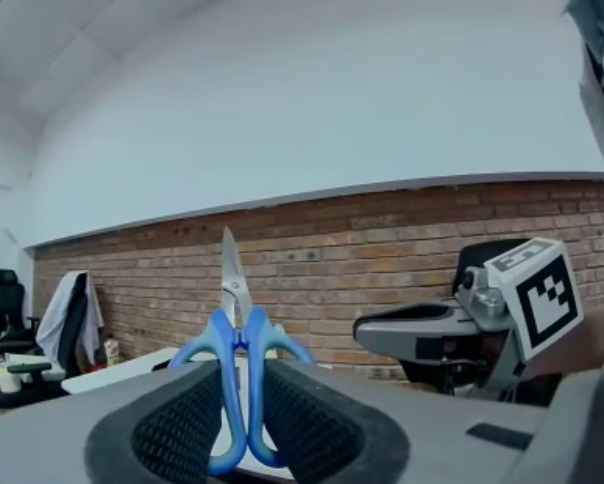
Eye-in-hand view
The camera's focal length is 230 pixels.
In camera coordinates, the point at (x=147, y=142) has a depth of 45.6 inches.
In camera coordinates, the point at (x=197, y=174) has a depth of 41.0 inches.
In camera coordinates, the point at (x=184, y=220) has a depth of 46.8 inches.
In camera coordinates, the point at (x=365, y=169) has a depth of 34.9 inches.
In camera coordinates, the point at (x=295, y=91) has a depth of 39.1 inches.
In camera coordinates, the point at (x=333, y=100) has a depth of 37.4 inches.
